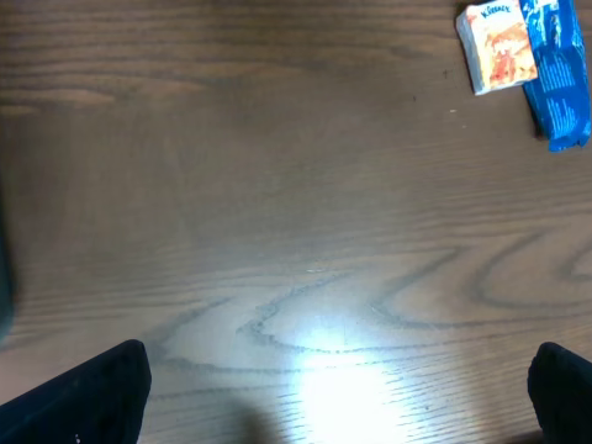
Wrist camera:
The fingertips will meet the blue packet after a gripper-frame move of 196 mm to the right, 21 mm up and 298 mm forward.
